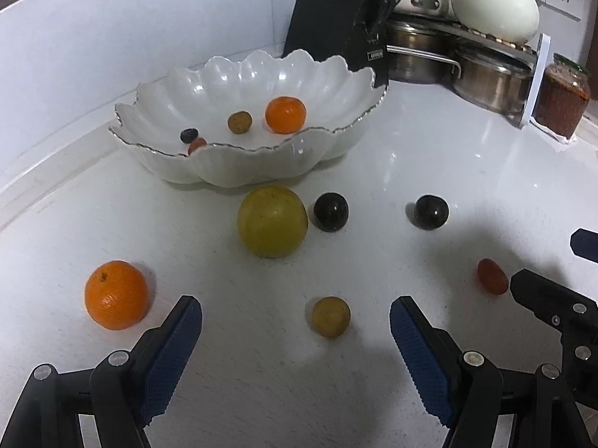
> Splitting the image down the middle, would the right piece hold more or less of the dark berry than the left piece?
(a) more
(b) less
(b) less
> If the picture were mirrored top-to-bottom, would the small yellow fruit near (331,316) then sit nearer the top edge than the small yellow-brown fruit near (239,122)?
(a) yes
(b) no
(a) yes
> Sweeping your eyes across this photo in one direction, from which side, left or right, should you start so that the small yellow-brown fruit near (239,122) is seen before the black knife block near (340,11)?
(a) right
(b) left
(b) left
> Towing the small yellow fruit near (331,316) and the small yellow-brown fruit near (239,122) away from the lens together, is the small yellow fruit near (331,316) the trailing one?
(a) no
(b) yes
(b) yes
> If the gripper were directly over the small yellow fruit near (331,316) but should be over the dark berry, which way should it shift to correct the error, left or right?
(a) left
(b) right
(a) left
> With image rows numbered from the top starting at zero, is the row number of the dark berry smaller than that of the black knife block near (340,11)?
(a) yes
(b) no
(b) no
